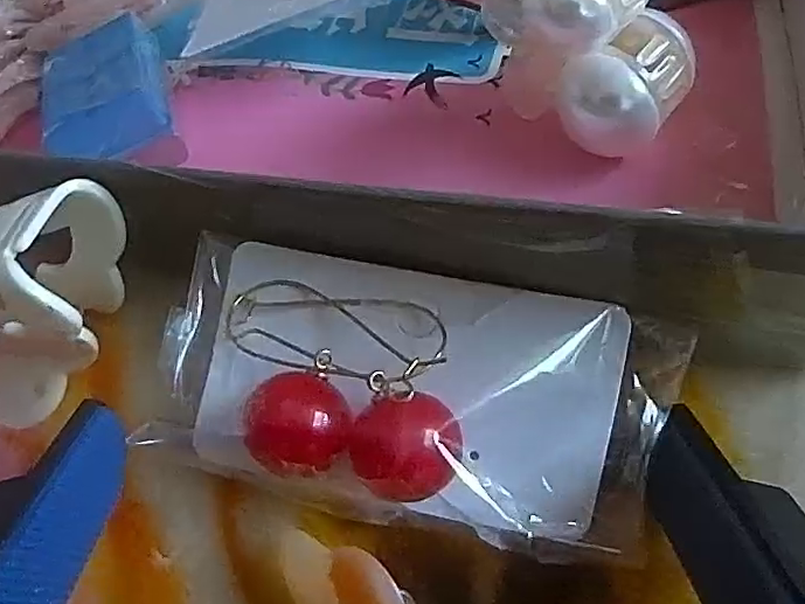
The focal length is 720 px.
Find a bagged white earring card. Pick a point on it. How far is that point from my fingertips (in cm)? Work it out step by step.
Where the fingertips would meet: pixel (386, 420), depth ≈ 12.9 cm
Bagged white earring card: pixel (384, 395), depth ≈ 11.0 cm
Ahead = object depth - fingertip depth = 11.0 - 12.9 = -1.9 cm
Right of the fingertips ≈ 0.0 cm
Down from the fingertips ≈ -1.0 cm
Distance = √(ahead² + right² + down²) = √((-1.9)² + 0.0² + (-1.0)²) = 2.1 cm
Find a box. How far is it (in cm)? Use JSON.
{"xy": [774, 279], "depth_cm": 9.4}
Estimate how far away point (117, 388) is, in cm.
13.6
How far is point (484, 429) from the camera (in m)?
0.11
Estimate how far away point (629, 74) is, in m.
0.13
